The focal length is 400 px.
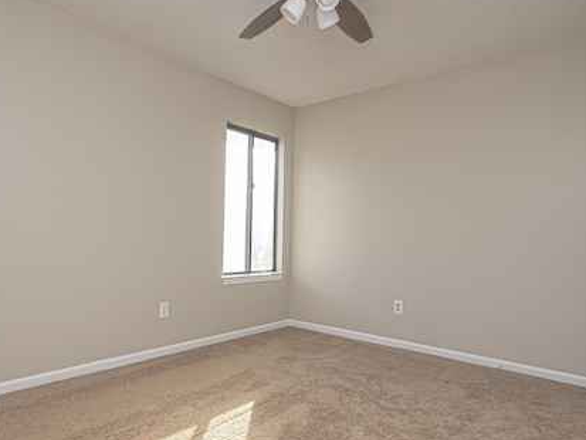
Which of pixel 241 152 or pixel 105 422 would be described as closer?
pixel 105 422

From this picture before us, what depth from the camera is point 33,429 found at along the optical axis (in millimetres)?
1876

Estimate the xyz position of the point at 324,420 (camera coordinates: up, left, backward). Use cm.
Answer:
(-110, -16, -218)

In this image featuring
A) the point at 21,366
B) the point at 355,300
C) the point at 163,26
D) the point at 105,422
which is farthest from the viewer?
the point at 355,300

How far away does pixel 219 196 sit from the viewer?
373 centimetres

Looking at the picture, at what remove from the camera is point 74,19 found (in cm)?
271

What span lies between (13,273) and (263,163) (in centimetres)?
268

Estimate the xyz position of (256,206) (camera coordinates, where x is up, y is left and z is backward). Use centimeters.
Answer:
(14, 41, -430)

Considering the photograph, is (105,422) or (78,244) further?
(78,244)

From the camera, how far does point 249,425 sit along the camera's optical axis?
2072 millimetres

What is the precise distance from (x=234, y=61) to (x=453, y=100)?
1.88 metres

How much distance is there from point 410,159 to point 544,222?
3.81 ft

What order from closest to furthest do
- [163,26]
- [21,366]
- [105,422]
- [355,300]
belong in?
[105,422] → [21,366] → [163,26] → [355,300]

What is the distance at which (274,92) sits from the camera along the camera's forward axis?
164 inches

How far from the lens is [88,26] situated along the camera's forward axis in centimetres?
278

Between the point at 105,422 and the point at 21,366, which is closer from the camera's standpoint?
the point at 105,422

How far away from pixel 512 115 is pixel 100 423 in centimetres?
356

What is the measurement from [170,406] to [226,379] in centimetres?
54

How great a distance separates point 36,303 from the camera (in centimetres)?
245

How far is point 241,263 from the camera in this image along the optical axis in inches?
161

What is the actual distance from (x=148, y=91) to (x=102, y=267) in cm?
143

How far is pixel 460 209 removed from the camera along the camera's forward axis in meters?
3.54

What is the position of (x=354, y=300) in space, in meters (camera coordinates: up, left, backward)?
(-0.81, -0.59, -4.05)
